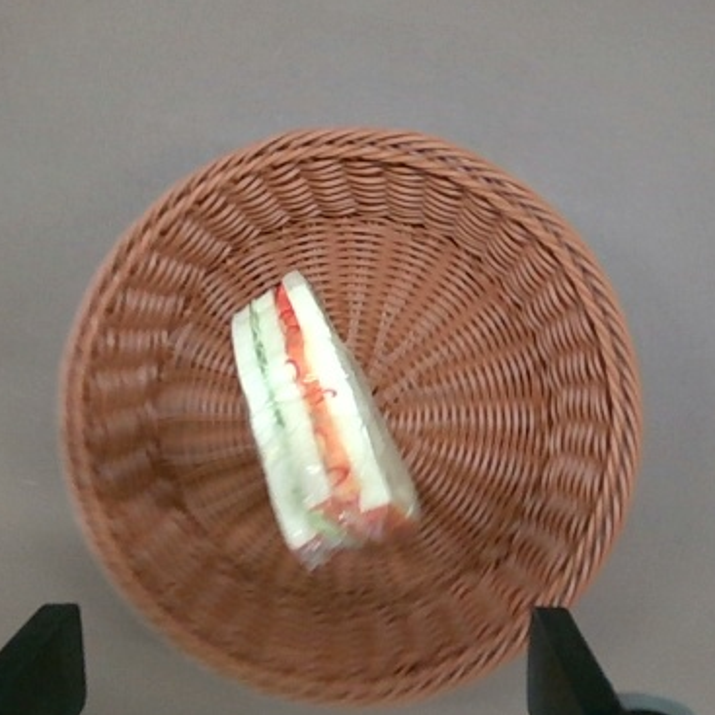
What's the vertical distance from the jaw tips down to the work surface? roughly 27.3 centimeters
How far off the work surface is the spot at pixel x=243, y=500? roughly 1.6 centimeters
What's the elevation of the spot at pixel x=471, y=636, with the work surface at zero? roughly 4.8 centimeters
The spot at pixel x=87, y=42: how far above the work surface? roughly 0.0 centimeters
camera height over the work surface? roughly 43.2 centimeters
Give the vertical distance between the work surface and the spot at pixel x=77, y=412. roughly 5.6 centimeters
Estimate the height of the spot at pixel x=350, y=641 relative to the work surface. roughly 3.4 centimeters
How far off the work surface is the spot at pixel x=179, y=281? roughly 2.8 centimeters
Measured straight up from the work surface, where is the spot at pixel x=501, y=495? roughly 1.6 centimeters
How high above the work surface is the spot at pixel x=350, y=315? roughly 1.8 centimeters
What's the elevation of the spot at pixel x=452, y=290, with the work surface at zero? roughly 1.7 centimeters
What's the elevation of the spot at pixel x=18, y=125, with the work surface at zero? roughly 0.0 centimeters
